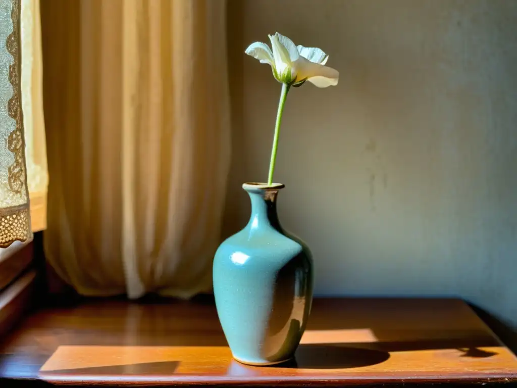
What's the end-to-end length of the pale blue vase at pixel [263, 284]? Give it in cm. A rough figure will do.
=> 16 cm
How long is the flower petal at pixel [315, 73]? Give it in cm. A rough figure will do.
=> 4 cm
Across, is the vase neck bigger than 4 cm? Answer yes or no.
=> no
What would the vase neck measure tip to tip? Give it in cm. A rough figure will do.
=> 4 cm
What is the Euclidean distance between the vase neck at pixel [263, 208] and the flower petal at pixel [315, 73]? Give it in cm. A rough figure will do.
=> 13 cm
Is the breadth of the pale blue vase at pixel [263, 284] smaller than 6 cm? Answer yes or no.
=> no
From the camera, how far is the flower petal at pixel [315, 73]? Give it in cm. A rough figure will do.
=> 71 cm
